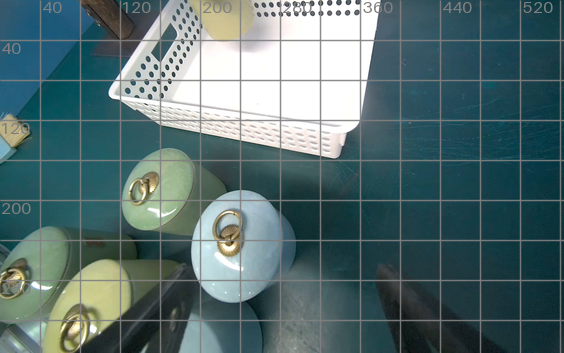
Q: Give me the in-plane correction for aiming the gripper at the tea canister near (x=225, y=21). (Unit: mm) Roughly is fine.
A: 80 mm left and 135 mm up to line up with the tea canister near (x=225, y=21).
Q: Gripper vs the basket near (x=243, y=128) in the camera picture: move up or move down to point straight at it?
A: Move up in the image.
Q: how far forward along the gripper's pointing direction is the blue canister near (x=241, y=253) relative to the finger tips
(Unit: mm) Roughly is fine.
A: Around 49 mm to go.
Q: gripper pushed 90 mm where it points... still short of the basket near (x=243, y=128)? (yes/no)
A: yes
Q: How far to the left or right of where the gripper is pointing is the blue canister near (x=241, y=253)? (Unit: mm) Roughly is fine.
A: Estimate: 33 mm left.
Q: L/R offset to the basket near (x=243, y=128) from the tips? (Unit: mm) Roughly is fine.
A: Best guess: 51 mm left.
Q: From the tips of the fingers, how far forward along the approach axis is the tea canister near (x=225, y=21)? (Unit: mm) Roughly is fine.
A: 262 mm ahead.
